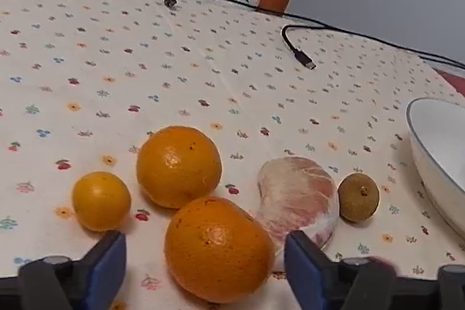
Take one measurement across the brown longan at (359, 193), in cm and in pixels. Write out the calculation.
Real span ≈ 2.9 cm
Edges: (359, 173), (359, 225)
Span in the image = 225 - 173 = 52 px
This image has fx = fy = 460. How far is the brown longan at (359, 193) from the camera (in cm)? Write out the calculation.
Distance = focal length × real span / span in the image = 460 × 2.9 / 52 = 25.7 cm
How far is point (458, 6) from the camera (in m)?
1.061
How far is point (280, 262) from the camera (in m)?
0.195
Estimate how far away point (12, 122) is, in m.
0.227
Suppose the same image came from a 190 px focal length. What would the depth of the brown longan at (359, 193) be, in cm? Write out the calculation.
Distance = focal length × real span / span in the image = 190 × 2.9 / 52 = 10.6 cm
